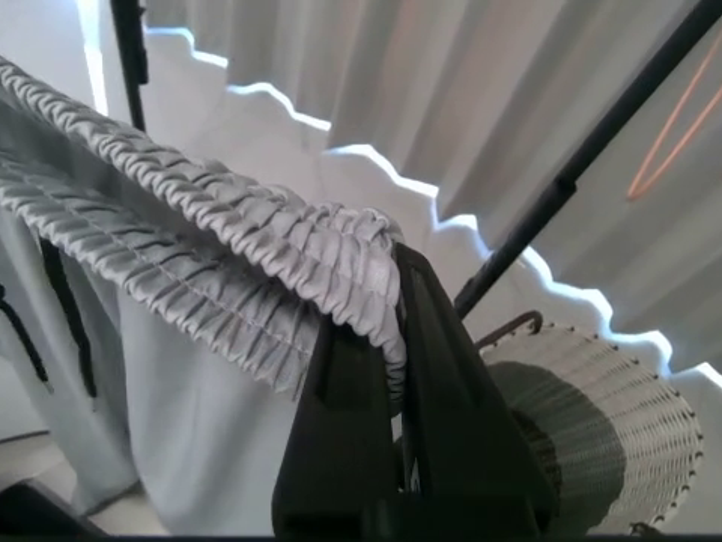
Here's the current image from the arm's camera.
Prompt: Taking depth into account, what's the distance between the point at (659, 449) and the point at (251, 140) (m)? Answer in JSON.
Response: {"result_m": 1.29}

Prompt: Taking depth into account, what's the distance between the point at (91, 71) and the point at (518, 134) (m)? Answer in JSON.
Response: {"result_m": 1.31}

Prompt: Taking depth into account, what's the distance between the point at (615, 219) and the point at (369, 59) (m)? Answer in JSON.
Response: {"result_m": 0.76}

